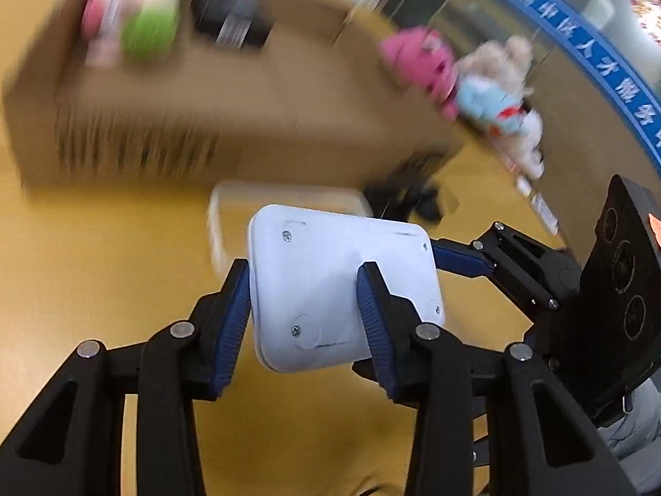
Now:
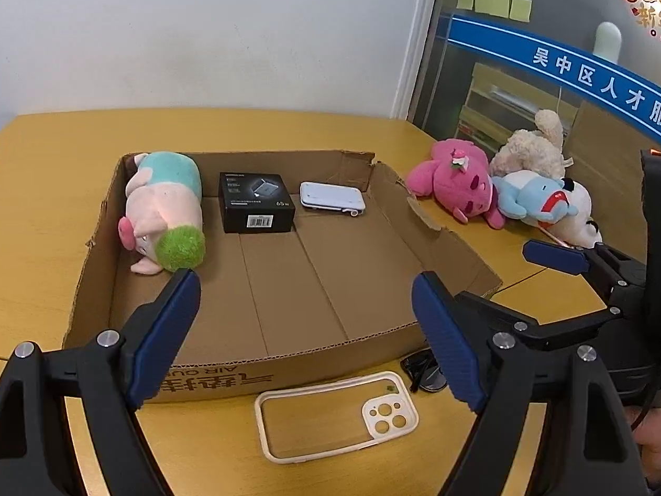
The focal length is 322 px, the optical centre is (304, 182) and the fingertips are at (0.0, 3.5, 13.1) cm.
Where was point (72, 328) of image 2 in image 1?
[22, 79]
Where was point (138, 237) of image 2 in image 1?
[107, 15]
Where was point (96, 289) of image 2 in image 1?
[49, 60]
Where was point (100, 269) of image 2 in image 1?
[57, 43]
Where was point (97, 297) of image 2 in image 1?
[47, 68]
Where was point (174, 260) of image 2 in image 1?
[140, 41]
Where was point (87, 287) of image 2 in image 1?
[42, 53]
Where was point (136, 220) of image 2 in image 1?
out of view
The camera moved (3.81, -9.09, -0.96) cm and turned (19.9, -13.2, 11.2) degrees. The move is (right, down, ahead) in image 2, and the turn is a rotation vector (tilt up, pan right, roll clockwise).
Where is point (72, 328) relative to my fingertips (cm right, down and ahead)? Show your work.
Match in image 1: (22, 79)
Lens distortion: too large to triangulate
Depth ≈ 17.8 cm
Right of the camera ≈ -17.7 cm
Down from the camera ≈ 11.1 cm
From the fingertips = (right, down, depth) - fingertips = (-17.7, 11.1, 17.8) - (0.0, 3.5, 13.1) = (-17.7, 7.6, 4.7) cm
If I closed now, would that point be between the fingertips? no
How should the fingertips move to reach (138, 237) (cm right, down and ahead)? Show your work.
Match in image 1: (107, 15)
Lens distortion: too large to triangulate
Depth ≈ 28.5 cm
Right of the camera ≈ -16.5 cm
Down from the camera ≈ 5.5 cm
From the fingertips = (right, down, depth) - fingertips = (-16.5, 5.5, 28.5) - (0.0, 3.5, 13.1) = (-16.5, 2.0, 15.4) cm
If I closed now, would that point be between the fingertips? no
